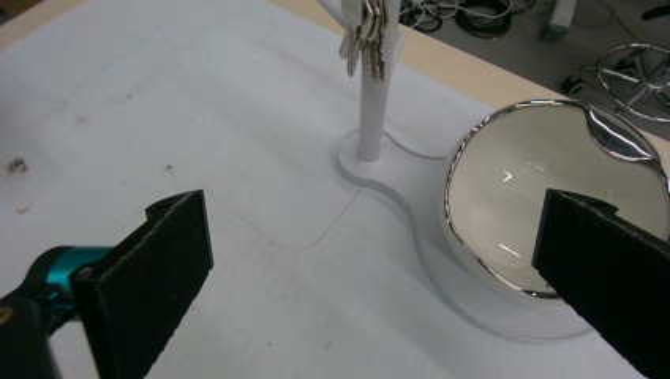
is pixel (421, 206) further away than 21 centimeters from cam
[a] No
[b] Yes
[b] Yes
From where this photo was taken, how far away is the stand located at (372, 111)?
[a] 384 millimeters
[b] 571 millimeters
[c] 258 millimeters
[c] 258 millimeters
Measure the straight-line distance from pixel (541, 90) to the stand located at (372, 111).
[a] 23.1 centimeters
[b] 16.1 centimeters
[a] 23.1 centimeters
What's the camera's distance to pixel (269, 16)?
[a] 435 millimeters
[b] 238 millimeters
[a] 435 millimeters
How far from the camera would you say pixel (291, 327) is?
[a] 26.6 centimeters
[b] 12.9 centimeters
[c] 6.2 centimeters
[a] 26.6 centimeters
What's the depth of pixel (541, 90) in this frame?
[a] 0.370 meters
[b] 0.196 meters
[a] 0.370 meters
